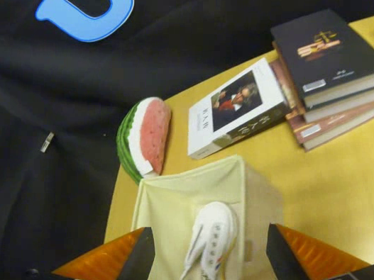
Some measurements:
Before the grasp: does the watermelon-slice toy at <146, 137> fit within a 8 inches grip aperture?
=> Yes.
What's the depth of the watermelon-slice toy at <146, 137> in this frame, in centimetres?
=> Around 57.0 centimetres.
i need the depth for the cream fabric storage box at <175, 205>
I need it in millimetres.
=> Around 397 millimetres.
